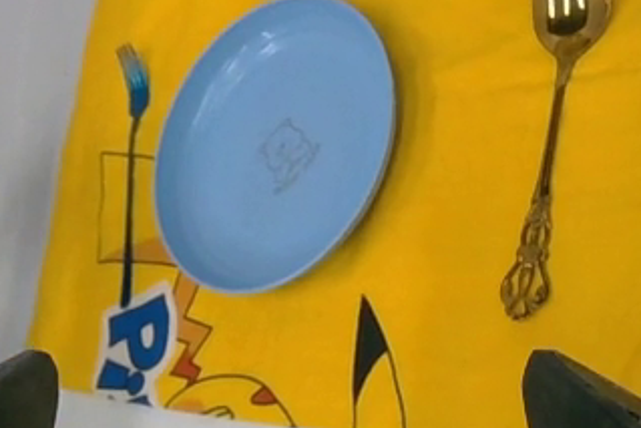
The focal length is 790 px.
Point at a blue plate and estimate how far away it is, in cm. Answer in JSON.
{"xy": [282, 115], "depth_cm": 52.6}
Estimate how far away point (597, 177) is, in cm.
38.4
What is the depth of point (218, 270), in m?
0.516
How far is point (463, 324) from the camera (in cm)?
41.2
